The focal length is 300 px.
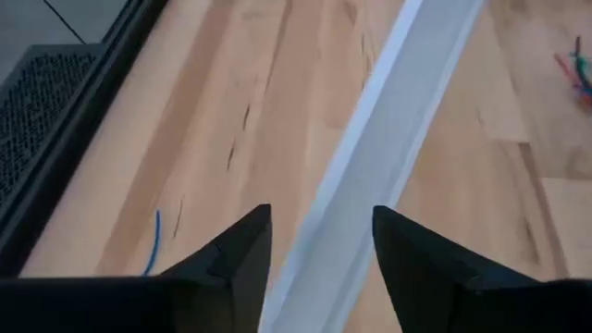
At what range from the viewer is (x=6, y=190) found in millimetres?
223

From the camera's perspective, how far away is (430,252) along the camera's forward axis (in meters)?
0.071

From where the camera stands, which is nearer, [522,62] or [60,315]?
[60,315]

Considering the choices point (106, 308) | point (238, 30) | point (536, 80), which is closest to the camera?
point (106, 308)

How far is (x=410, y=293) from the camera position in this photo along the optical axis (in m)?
0.080

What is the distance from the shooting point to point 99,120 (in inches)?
10.36

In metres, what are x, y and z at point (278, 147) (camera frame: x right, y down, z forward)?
(-0.016, -0.018, 0.244)

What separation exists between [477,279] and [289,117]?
21.6 centimetres

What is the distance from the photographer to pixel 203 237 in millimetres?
211

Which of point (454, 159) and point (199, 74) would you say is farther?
point (199, 74)

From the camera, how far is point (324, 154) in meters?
0.239

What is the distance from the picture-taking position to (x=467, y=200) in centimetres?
21.3

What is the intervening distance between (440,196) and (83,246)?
0.259 m

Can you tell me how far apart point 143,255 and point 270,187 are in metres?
0.100

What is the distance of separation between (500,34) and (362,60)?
143 mm

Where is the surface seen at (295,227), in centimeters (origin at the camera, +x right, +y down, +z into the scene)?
(-0.2, 4.0, 21.1)

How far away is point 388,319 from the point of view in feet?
0.590

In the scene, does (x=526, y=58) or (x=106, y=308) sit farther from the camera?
(x=526, y=58)

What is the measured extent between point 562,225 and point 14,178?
0.400m

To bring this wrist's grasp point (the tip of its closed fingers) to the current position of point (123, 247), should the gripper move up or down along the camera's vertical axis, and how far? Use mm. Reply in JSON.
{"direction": "down", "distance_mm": 36}

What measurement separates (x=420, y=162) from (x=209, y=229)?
16.6 cm

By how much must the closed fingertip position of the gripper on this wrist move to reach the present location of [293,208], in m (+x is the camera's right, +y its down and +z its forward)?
(-0.014, 0.009, 0.109)

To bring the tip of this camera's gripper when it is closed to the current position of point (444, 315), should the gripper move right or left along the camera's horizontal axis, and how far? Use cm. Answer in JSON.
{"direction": "right", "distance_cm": 2.2}

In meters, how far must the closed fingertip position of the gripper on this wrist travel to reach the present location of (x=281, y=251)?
0.102

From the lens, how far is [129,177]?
23.8cm

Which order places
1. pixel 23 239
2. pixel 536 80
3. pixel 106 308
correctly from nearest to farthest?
1. pixel 106 308
2. pixel 23 239
3. pixel 536 80

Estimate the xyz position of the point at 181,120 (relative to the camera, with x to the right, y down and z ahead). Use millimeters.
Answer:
(-102, -43, 262)
